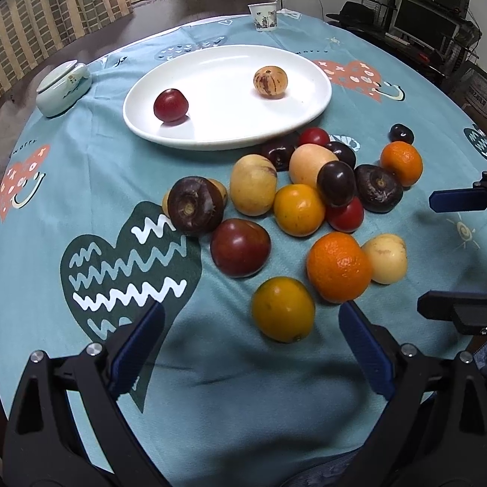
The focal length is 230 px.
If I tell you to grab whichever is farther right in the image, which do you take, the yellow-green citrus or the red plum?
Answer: The yellow-green citrus.
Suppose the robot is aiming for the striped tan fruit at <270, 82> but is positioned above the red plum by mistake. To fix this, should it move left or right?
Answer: Right.
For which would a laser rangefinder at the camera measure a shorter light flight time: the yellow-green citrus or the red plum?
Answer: The yellow-green citrus.
